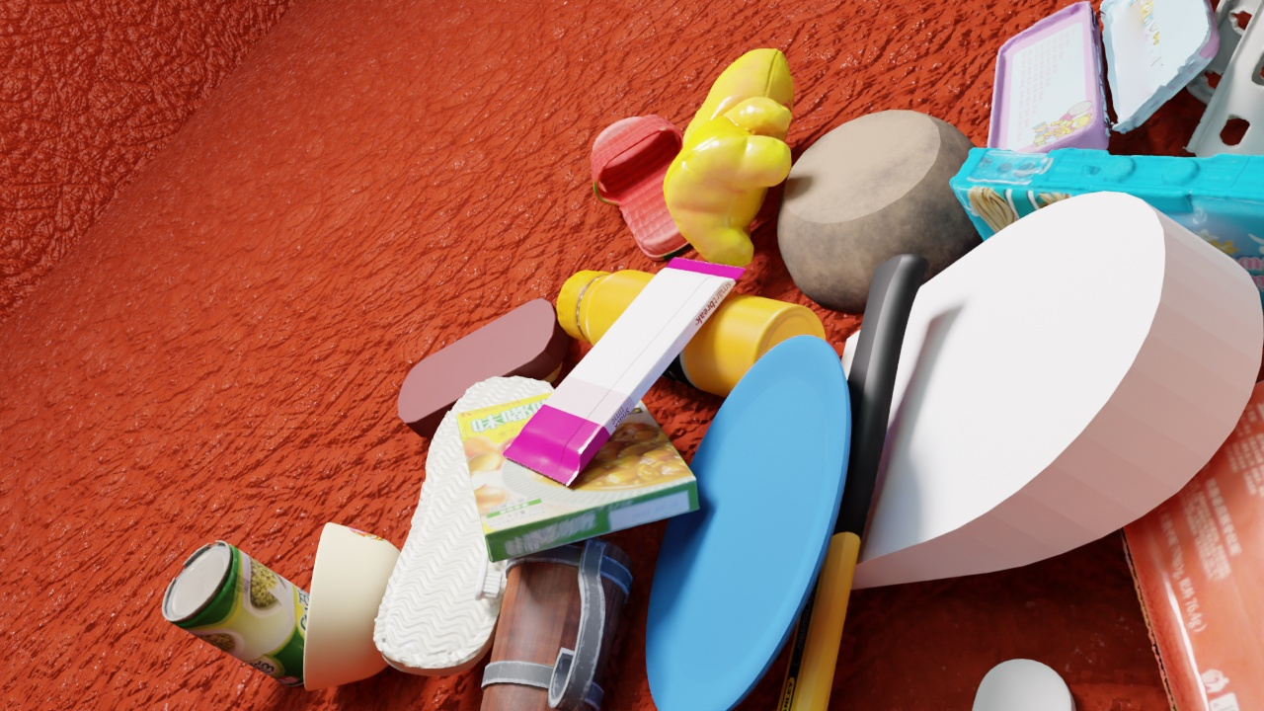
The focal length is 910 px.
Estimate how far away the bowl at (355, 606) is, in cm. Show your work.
Edges: (347, 526), (329, 687)
Physical size across the line of sight ≈ 12.0 cm
Size in the image = sqrt((347 - 329)^2 + (687 - 526)^2) = 162 px
Distance = focal length * physical size / size in the image = 910 * 12.0 / 162 = 67.4 cm
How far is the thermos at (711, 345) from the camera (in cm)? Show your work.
Edges: (564, 283), (821, 337)
Physical size across the line of sight ≈ 20.2 cm
Size in the image = sqrt((821 - 564)^2 + (337 - 283)^2) = 263 px
Distance = focal length * physical size / size in the image = 910 * 20.2 / 263 = 69.9 cm
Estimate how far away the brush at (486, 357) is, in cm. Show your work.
Edges: (397, 415), (565, 332)
Physical size across the line of sight ≈ 16.9 cm
Size in the image = sqrt((565 - 397)^2 + (415 - 332)^2) = 187 px
Distance = focal length * physical size / size in the image = 910 * 16.9 / 187 = 82.2 cm
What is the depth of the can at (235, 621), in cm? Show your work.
Edges: (164, 593), (303, 669)
Physical size across the line of sight ≈ 12.2 cm
Size in the image = sqrt((303 - 164)^2 + (669 - 593)^2) = 158 px
Distance = focal length * physical size / size in the image = 910 * 12.2 / 158 = 70.3 cm
